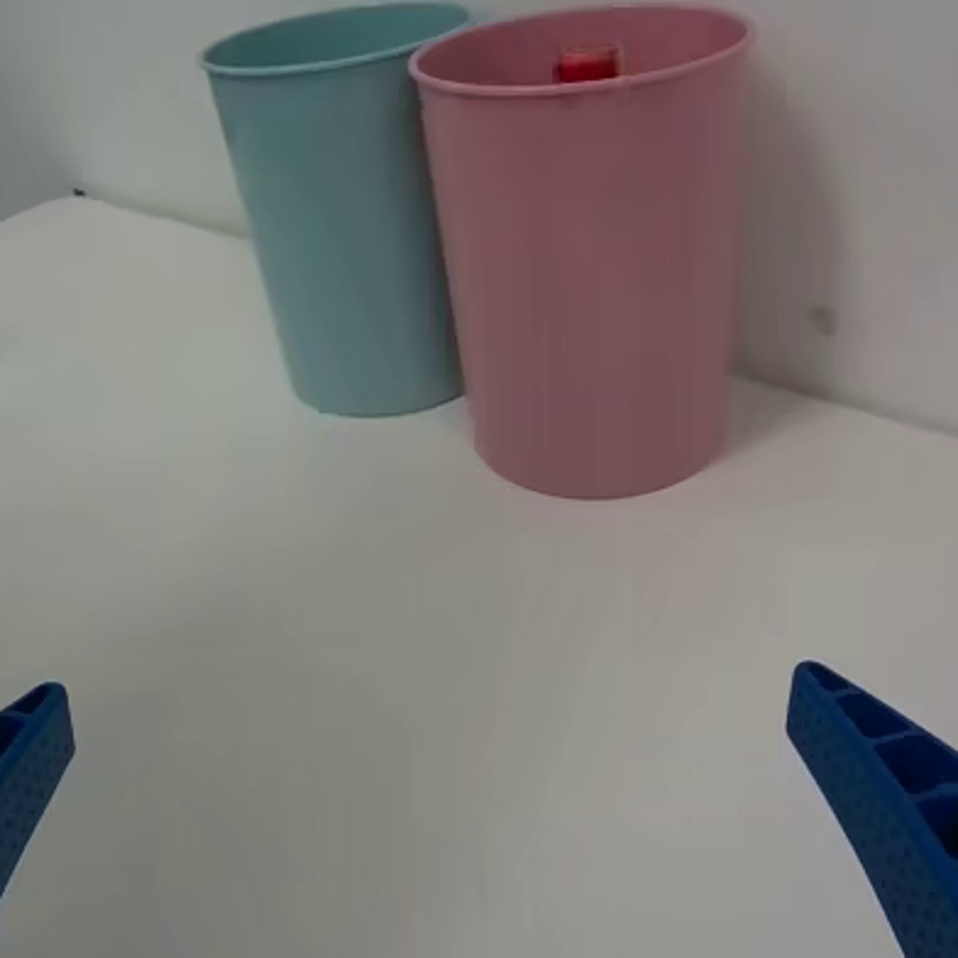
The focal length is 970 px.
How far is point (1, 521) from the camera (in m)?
0.57
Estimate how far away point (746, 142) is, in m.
0.53
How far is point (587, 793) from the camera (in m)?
0.37
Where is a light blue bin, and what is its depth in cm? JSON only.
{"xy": [326, 142], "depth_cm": 51.2}
